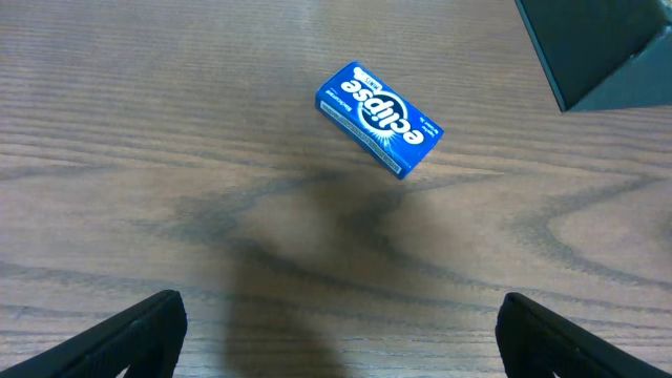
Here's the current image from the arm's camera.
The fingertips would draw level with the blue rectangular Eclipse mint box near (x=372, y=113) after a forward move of 13.9cm.
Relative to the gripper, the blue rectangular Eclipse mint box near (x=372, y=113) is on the right.
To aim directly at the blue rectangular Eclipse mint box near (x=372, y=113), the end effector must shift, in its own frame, up.
